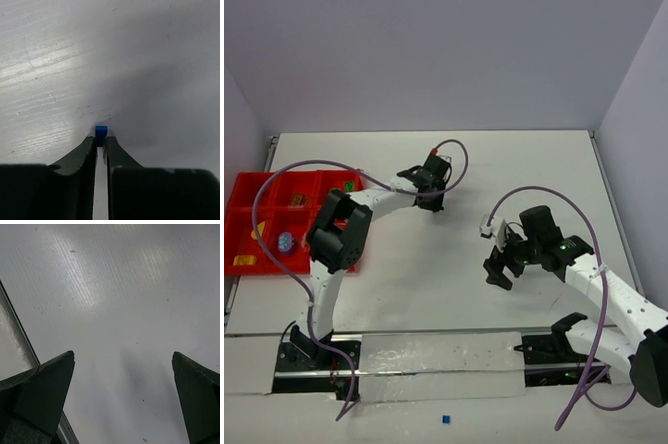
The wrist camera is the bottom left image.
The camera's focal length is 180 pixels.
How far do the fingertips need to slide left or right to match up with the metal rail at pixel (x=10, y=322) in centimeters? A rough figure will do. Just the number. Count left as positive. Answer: +16
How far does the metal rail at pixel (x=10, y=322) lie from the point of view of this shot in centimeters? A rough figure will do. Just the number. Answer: 25
